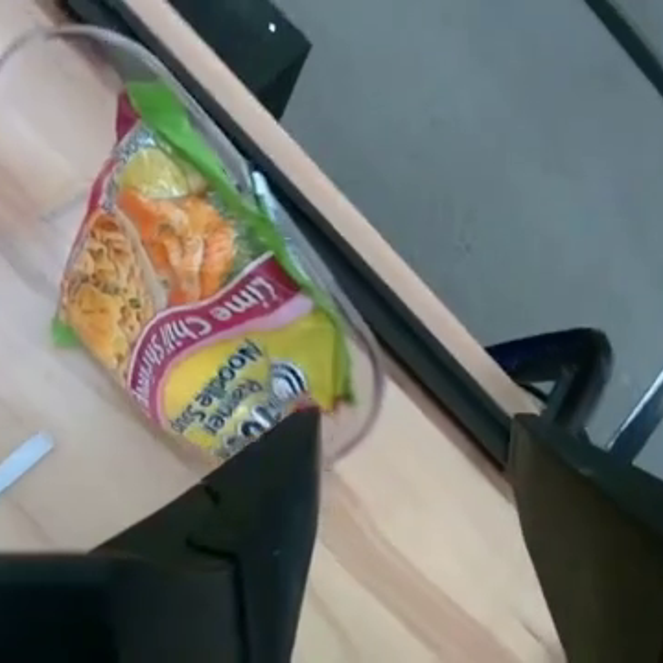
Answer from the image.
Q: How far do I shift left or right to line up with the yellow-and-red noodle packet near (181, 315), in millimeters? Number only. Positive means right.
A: -74
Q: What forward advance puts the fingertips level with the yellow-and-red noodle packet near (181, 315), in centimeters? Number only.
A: 10.1
